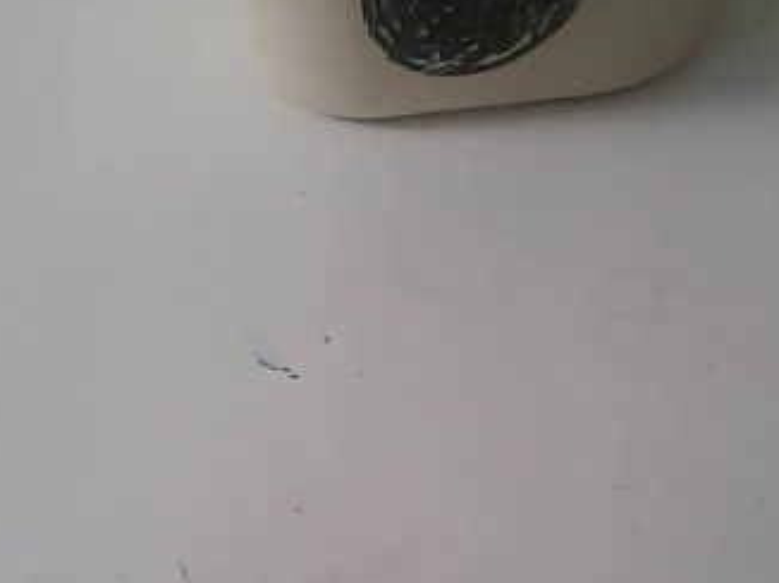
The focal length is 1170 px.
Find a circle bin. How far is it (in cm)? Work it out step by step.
Location: (457, 25)
Edges: (256, 29), (703, 29)
Apparent size = 703 - 256 = 447 px
Real size: about 13.7 cm
Depth = focal length * real size / apparent size = 1170 * 13.7 / 447 = 35.9 cm
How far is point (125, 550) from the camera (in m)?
0.27
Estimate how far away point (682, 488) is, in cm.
26.9
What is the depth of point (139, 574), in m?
0.26
